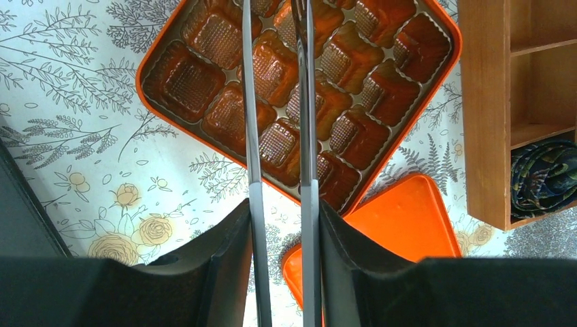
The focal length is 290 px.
<question>When rendering a z-buffer whose values increase with distance from the camera, which has the smaller value, the long metal tweezers at (x=253, y=158) or the orange lid at (x=401, y=219)?</question>
<answer>the long metal tweezers</answer>
<question>Which half of the picture would contain the orange lid at (x=401, y=219), left or right, after a flip that keeps the top and bottom edges where they are?</question>
<answer>left</answer>
<question>If someone said the long metal tweezers at (x=253, y=158) is nearer the camera than the orange lid at (x=401, y=219), would they be wrong or right?</question>
<answer>right</answer>
<question>If rows were numbered upward starting from the bottom edge, which of the orange lid at (x=401, y=219) or the long metal tweezers at (x=253, y=158) would be in a higher-numbered row?</question>
<answer>the long metal tweezers</answer>
<question>From the camera's view, does putting your hand on the right side of the orange lid at (x=401, y=219) and pushing move the orange lid at (x=401, y=219) toward the long metal tweezers at (x=253, y=158)?</question>
<answer>yes</answer>
